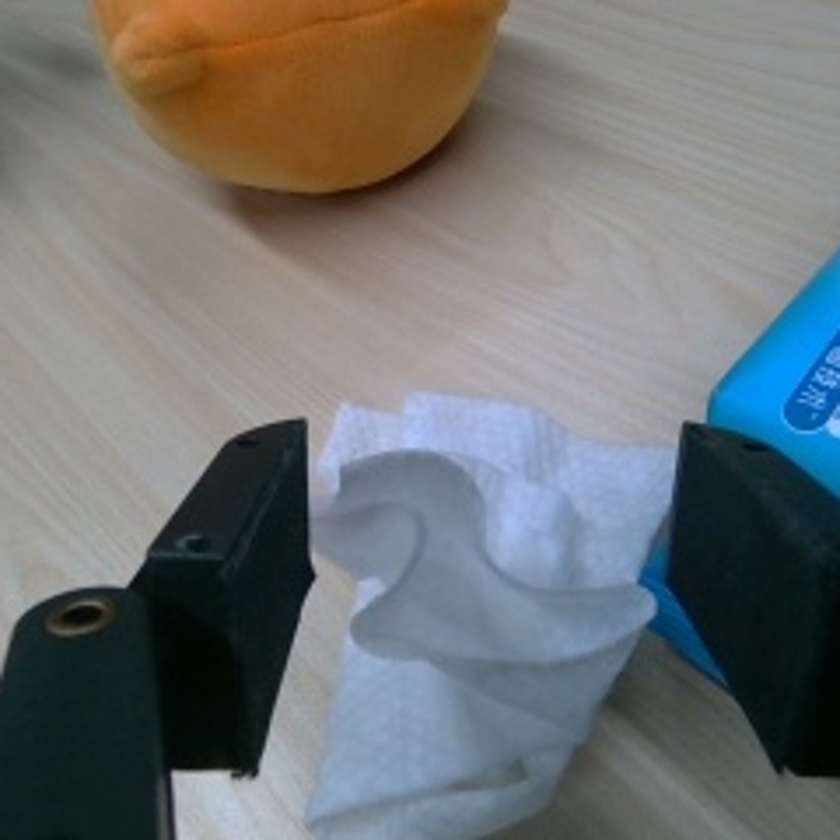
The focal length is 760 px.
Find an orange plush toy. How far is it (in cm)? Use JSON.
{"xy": [295, 96], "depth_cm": 21.2}
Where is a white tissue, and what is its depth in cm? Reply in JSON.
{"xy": [512, 659], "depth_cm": 12.0}
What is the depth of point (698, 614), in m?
0.093
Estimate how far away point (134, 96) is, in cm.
21.3
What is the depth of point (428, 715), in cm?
13.9
